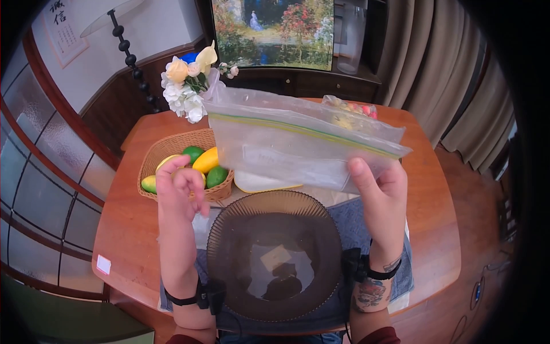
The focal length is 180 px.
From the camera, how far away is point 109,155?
3.321ft

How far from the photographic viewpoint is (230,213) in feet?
1.20

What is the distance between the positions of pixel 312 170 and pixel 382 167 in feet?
0.24

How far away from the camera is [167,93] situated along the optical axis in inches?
15.21

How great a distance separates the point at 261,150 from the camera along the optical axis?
0.17m

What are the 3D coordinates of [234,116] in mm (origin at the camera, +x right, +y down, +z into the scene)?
(-17, -52, 139)

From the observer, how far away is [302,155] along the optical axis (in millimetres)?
155

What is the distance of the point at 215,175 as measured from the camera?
42.1 centimetres

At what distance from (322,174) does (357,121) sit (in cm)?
7.3

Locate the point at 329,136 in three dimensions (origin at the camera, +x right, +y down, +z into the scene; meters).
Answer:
(0.060, -0.033, 0.129)

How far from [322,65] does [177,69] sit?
0.69m

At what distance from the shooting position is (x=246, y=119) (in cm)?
13.9

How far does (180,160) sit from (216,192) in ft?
0.63

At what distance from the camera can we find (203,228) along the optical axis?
0.41m

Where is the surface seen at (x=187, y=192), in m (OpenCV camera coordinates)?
(-0.090, 0.019, 0.225)

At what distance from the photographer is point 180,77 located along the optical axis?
13.32 inches

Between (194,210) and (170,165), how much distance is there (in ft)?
0.23
